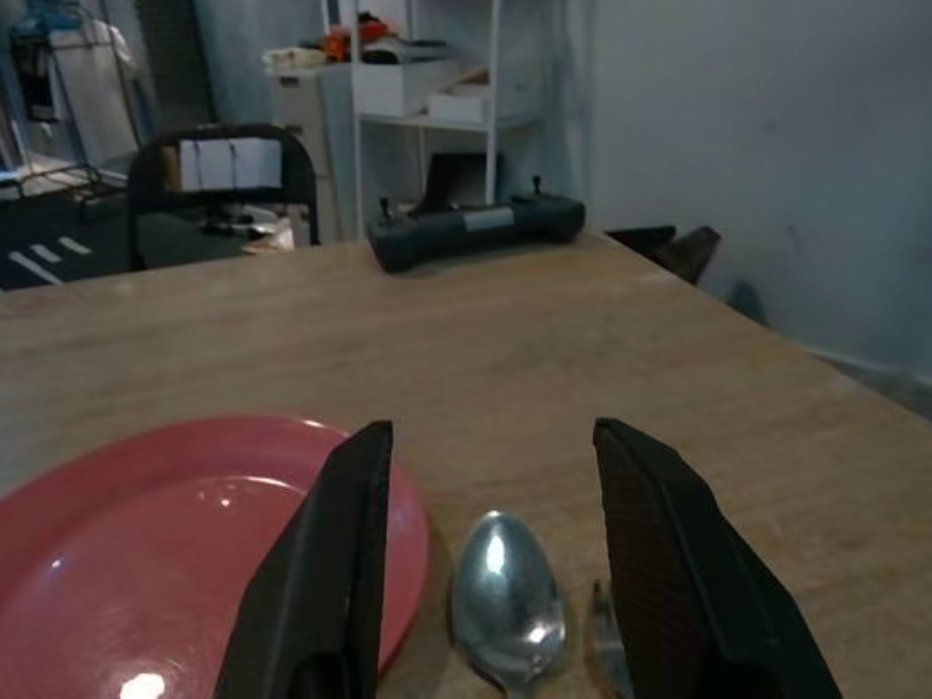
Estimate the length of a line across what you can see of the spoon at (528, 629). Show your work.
Actual size: about 3.8 cm
Edge pixels: (467, 659), (565, 613)
Size in pixels = sqrt((565 - 467)^2 + (659 - 613)^2) = 108 px
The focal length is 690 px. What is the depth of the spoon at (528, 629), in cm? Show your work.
Distance = focal length * actual size / size in pixels = 690 * 3.8 / 108 = 24.3 cm
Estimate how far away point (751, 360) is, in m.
0.433
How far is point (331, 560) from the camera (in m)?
0.073
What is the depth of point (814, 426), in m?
0.362
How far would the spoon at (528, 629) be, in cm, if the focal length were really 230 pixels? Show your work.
Distance = focal length * actual size / size in pixels = 230 * 3.8 / 108 = 8.1 cm
